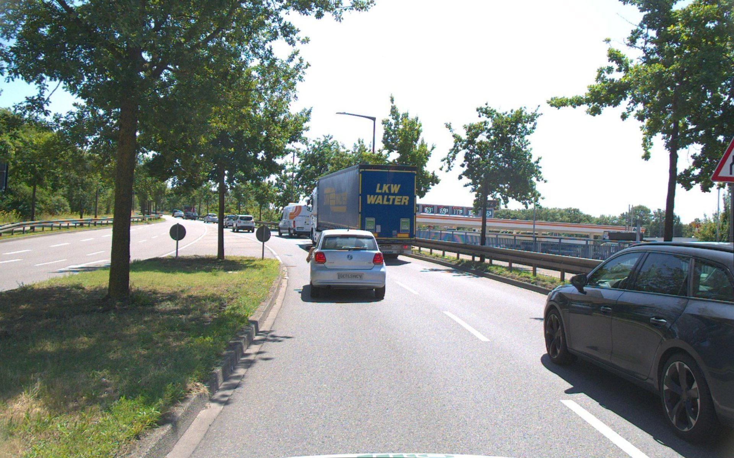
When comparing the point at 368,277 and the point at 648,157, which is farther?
the point at 648,157

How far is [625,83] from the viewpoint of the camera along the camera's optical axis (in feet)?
41.0

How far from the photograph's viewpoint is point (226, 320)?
8702 millimetres

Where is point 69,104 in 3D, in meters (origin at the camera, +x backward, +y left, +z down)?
(-12.32, 6.06, -2.30)

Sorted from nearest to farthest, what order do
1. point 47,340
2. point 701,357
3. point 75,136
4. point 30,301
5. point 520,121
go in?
point 701,357, point 47,340, point 30,301, point 75,136, point 520,121

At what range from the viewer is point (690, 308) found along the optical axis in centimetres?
479

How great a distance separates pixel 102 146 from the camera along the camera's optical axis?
13139 mm

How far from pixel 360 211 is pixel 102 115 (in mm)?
14785

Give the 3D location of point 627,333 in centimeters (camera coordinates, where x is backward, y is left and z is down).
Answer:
(-561, -231, 93)

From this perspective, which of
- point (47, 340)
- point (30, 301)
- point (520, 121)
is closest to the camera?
point (47, 340)

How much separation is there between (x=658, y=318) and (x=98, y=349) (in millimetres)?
5569

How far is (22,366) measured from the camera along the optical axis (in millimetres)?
5883

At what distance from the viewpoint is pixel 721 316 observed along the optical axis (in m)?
4.44

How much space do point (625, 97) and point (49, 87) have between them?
34.7 feet

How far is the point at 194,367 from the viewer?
578 centimetres

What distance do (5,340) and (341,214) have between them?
23570 mm

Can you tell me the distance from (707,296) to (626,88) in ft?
28.7

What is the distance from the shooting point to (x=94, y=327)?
27.6ft

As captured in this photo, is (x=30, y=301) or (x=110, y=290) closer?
(x=30, y=301)

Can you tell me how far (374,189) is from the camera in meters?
26.2

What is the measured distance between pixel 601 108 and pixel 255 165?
1391 cm

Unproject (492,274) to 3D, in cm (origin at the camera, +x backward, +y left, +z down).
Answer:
(-1947, -378, 148)
